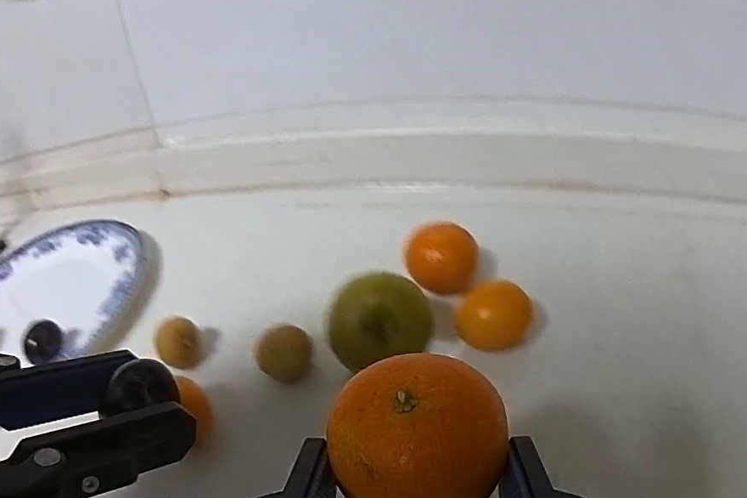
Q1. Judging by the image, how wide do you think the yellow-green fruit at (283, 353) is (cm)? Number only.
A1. 2.7

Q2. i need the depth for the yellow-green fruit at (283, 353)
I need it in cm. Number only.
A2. 23.8

